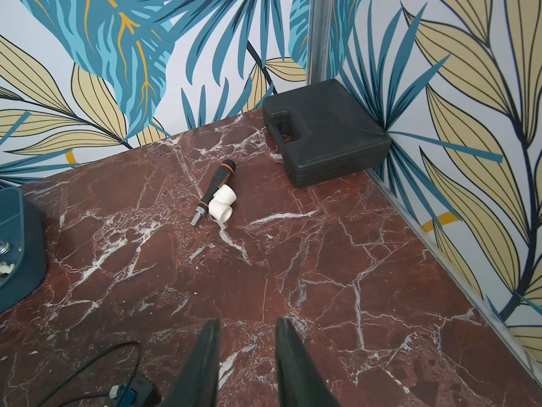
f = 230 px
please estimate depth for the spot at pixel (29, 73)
approx. 0.407 m

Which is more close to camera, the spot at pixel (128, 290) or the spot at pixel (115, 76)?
the spot at pixel (128, 290)

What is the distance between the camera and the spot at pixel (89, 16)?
approx. 0.392 m

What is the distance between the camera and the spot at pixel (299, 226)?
approx. 0.425 m

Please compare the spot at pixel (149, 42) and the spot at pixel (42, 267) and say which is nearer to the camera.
the spot at pixel (42, 267)

